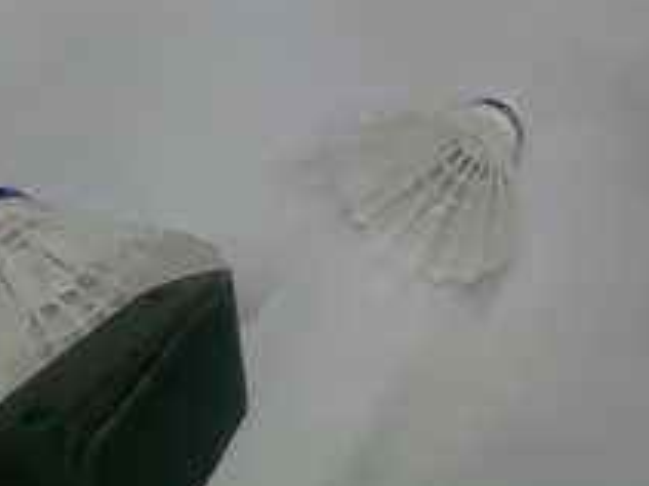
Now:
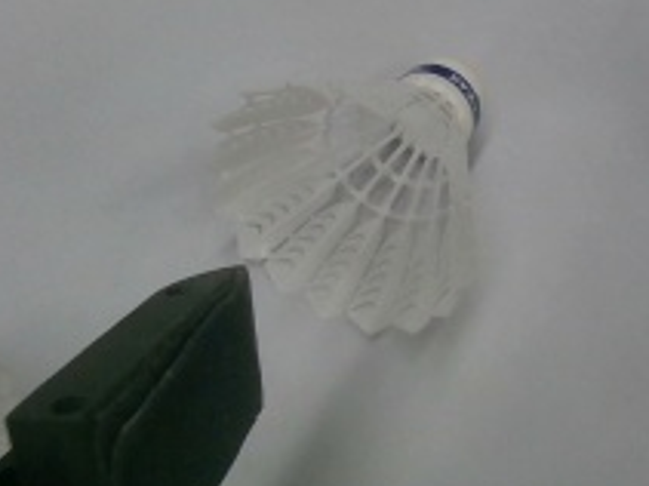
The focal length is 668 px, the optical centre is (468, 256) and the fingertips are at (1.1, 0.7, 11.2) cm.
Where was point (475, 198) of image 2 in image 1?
[515, 194]
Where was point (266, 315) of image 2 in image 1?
[364, 263]
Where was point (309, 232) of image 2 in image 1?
[396, 209]
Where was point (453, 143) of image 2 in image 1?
[505, 155]
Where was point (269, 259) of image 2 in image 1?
[369, 225]
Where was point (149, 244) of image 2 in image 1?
[290, 207]
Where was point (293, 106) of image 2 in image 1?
[401, 121]
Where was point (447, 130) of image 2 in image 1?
[503, 146]
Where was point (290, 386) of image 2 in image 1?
[376, 313]
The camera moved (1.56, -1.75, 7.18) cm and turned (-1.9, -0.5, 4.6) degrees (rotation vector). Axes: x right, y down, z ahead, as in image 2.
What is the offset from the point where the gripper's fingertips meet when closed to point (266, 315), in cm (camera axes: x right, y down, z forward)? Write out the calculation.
In image 1: (364, 263)
Lens distortion: small
With the camera's turn undone = (364, 263) rotated by (1.9, 0.5, -4.6) degrees = (370, 249)
Disparity in x = 370 - 266 = 104 px
Pixels from centre = 370 - 468 = -98 px
Depth = (focal length * move right - pixels from centre * move ahead) / disparity = (668 * 1.56 - (-98) * 7.18) / 104 = (1042.08 - (-703.64)) / 104 = 1745.72 / 104 = 16.8 cm
Right of the camera = (x - centre x) * depth / focal length = (266 - 468) * 16.8 / 668 = -5.1 cm
Down from the camera = (y - centre y) * depth / focal length = (315 - 256) * 16.8 / 668 = 1.5 cm
From the fingertips = (right, down, depth) - fingertips = (-5.1, 1.5, 16.8) - (1.1, 0.7, 11.2) = (-6.2, 0.8, 5.6) cm
Between the fingers? no
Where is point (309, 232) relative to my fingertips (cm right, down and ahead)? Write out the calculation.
In image 1: (396, 209)
Lens distortion: small
With the camera's turn undone = (396, 209) rotated by (1.9, 0.5, -4.6) degrees = (397, 192)
Disparity in x = 397 - 309 = 88 px
Pixels from centre = 397 - 468 = -71 px
Depth = (focal length * move right - pixels from centre * move ahead) / disparity = (668 * 1.56 - (-71) * 7.18) / 88 = (1042.08 - (-509.78)) / 88 = 1551.86 / 88 = 17.6 cm
Right of the camera = (x - centre x) * depth / focal length = (309 - 468) * 17.6 / 668 = -4.2 cm
Down from the camera = (y - centre y) * depth / focal length = (232 - 256) * 17.6 / 668 = -0.6 cm
From the fingertips = (right, down, depth) - fingertips = (-4.2, -0.6, 17.6) - (1.1, 0.7, 11.2) = (-5.3, -1.3, 6.4) cm
Between the fingers? no
